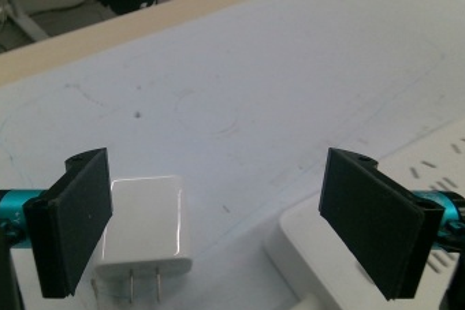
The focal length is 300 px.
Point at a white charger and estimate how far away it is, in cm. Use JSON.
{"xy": [142, 249], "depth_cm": 14.0}
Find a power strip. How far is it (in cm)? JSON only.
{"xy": [436, 164], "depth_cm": 17.8}
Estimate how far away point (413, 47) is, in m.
0.32
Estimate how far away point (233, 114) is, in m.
0.24
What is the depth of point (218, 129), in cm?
22.7
